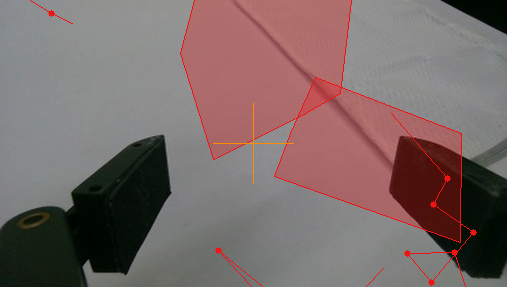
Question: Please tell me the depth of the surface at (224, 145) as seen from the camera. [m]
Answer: 0.194 m

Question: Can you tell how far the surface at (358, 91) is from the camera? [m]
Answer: 0.255 m

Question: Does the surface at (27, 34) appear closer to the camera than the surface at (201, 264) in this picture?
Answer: No

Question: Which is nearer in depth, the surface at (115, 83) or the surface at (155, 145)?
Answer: The surface at (155, 145)

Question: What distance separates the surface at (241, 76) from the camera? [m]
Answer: 0.245 m

